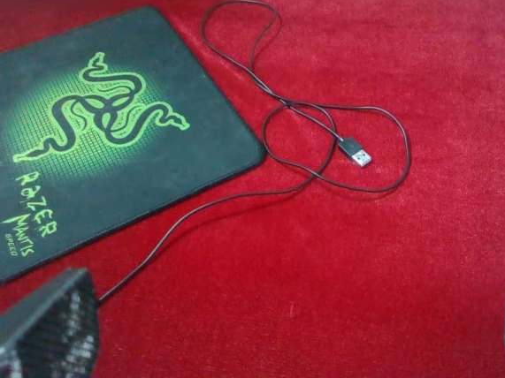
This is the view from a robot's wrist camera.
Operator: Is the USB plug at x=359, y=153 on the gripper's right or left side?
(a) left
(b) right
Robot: b
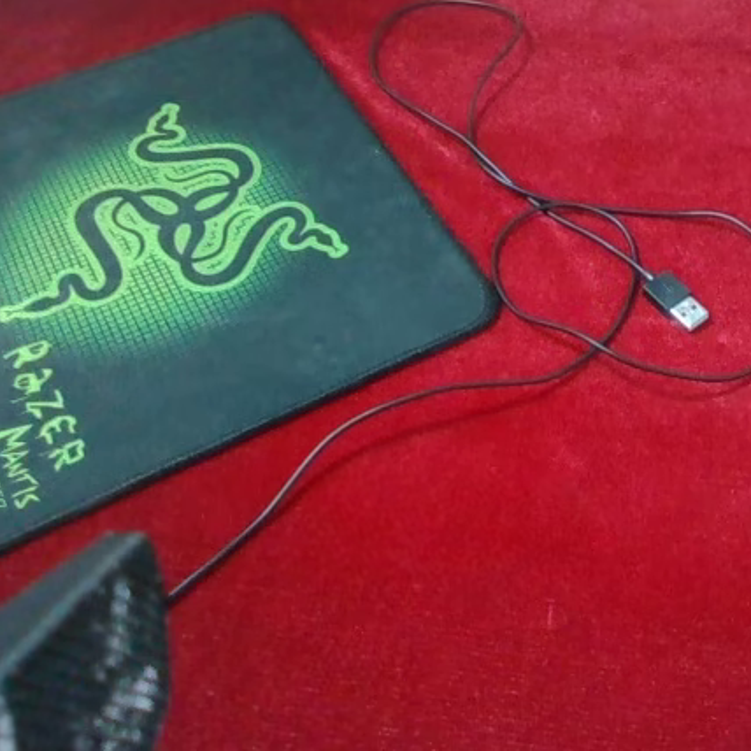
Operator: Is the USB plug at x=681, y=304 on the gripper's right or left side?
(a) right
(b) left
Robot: a
